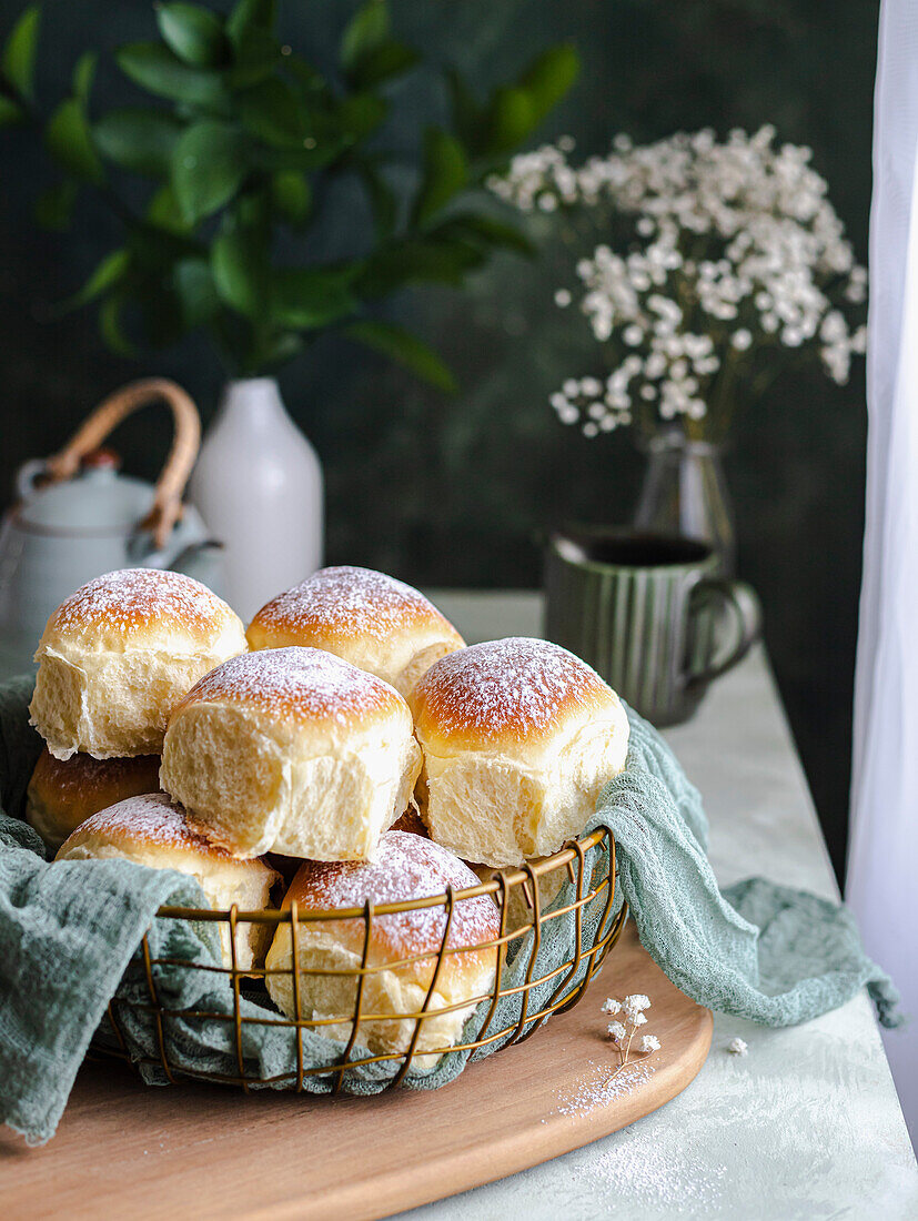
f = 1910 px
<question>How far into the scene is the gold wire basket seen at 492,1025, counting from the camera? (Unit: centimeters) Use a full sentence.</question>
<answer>The distance from the camera to the gold wire basket seen at 492,1025 is 69.9 cm.</answer>
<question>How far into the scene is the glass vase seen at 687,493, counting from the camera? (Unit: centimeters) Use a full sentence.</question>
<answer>The distance from the camera to the glass vase seen at 687,493 is 107.4 cm.</answer>
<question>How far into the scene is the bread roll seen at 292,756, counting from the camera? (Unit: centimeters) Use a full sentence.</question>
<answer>The distance from the camera to the bread roll seen at 292,756 is 67.9 cm.</answer>
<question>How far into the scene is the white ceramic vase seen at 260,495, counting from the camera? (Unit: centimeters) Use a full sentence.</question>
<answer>The distance from the camera to the white ceramic vase seen at 260,495 is 108.0 cm.</answer>
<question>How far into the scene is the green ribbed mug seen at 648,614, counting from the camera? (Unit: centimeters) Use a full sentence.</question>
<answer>The distance from the camera to the green ribbed mug seen at 648,614 is 97.6 cm.</answer>
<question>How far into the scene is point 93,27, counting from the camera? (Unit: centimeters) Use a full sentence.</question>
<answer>The distance from the camera to point 93,27 is 115.9 cm.</answer>
